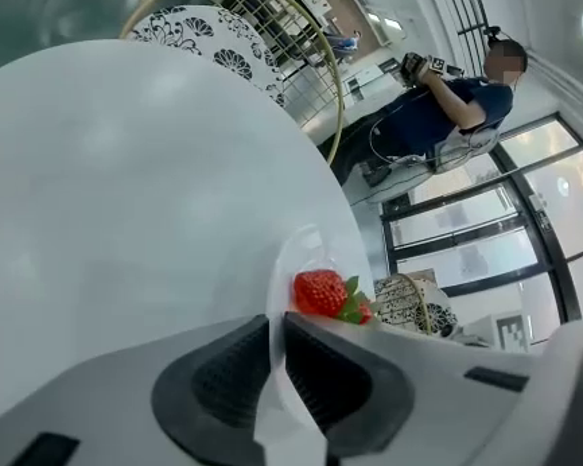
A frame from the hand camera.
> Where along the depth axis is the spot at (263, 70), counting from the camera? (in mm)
406
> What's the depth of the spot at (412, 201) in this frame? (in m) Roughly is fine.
3.59
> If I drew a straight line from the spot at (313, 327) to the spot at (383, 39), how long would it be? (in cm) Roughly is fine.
696
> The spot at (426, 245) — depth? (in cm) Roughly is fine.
313
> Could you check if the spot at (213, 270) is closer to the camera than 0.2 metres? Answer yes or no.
yes
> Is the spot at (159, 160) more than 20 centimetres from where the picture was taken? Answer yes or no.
no
